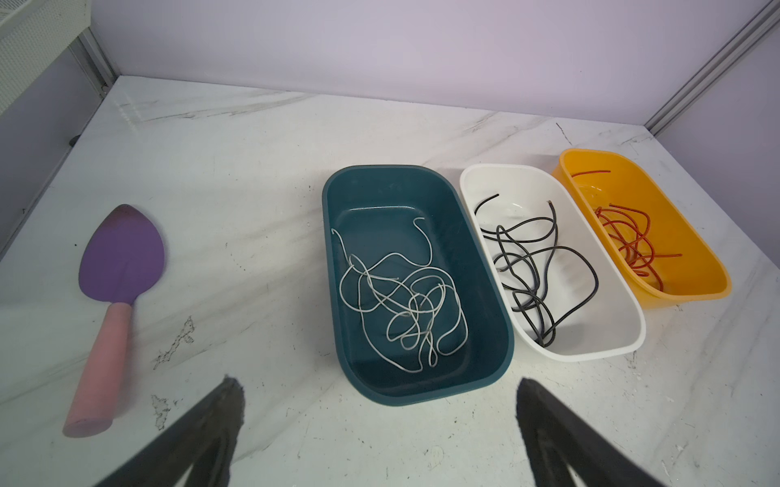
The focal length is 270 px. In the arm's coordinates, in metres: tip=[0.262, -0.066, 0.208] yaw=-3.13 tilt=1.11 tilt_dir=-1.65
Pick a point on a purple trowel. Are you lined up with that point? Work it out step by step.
Purple trowel: pixel (123, 261)
Where the gripper would land, going straight down: (344, 435)
Gap right in the image ≈ -0.237 m
Gap up in the image ≈ 0.140 m
Image right, in the arm's axes = (cos(yaw), sin(yaw)) = (cos(-3.13), sin(-3.13)) = (-1.000, -0.012)
Image up, in the arm's axes = (-sin(yaw), cos(yaw)) = (0.012, -1.000)
Move = gap right · image right + gap up · image up = -0.237 · (-1.000, -0.012) + 0.140 · (0.012, -1.000) = (0.239, -0.137) m
New position = tip + move = (0.262, -0.066) + (0.239, -0.137) = (0.501, -0.203) m
Length of the move = √(0.239² + (-0.137)²) = 0.275 m
Lined up (within 0.02 m)? 0.275 ≥ 0.02, so no
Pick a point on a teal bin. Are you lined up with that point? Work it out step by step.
Teal bin: pixel (375, 198)
Where the gripper would land, going straight down: (344, 435)
Gap right in the image ≈ 0.021 m
Gap up in the image ≈ 0.248 m
Image right, in the arm's axes = (cos(yaw), sin(yaw)) = (cos(-3.13), sin(-3.13)) = (-1.000, -0.012)
Image up, in the arm's axes = (-sin(yaw), cos(yaw)) = (0.012, -1.000)
Move = gap right · image right + gap up · image up = 0.021 · (-1.000, -0.012) + 0.248 · (0.012, -1.000) = (-0.018, -0.248) m
New position = tip + move = (0.262, -0.066) + (-0.018, -0.248) = (0.244, -0.314) m
Length of the move = √((-0.018)² + (-0.248)²) = 0.249 m
Lined up (within 0.02 m)? 0.249 ≥ 0.02, so no
